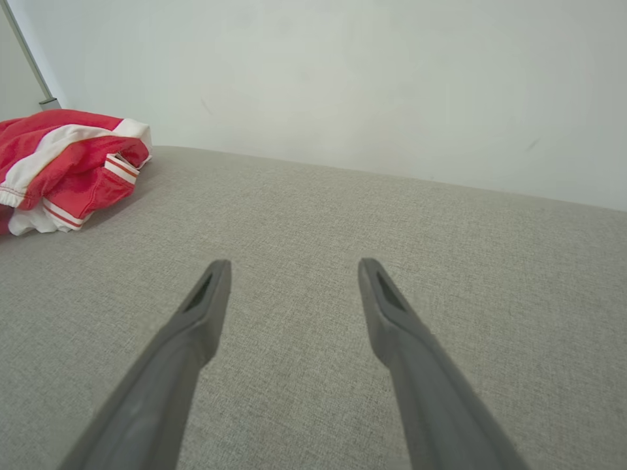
Question: Measure the straight-line distance from the spot at (48, 125) to the spot at (452, 121). Answer in cm.
Answer: 48.9 centimeters

Question: I'm trying to tell which is farther from the camera, the spot at (622, 296) or the spot at (48, 125).
Answer: the spot at (48, 125)

Question: how far apart the spot at (145, 322) and the spot at (496, 177)
Answer in cm.
Answer: 46.9 centimeters

Question: Tell me the distance between the spot at (15, 258) and the spot at (622, 296). Answer in cm.
Answer: 47.9 centimeters

Question: Find the depth of the spot at (496, 177). Answer in cm.
Answer: 46.0 centimeters

Question: Is the spot at (61, 408) more remote from the camera than the spot at (452, 121)?
Answer: no

Question: Who's closer to the camera, the spot at (15, 258) or the spot at (145, 322)?
Answer: the spot at (145, 322)

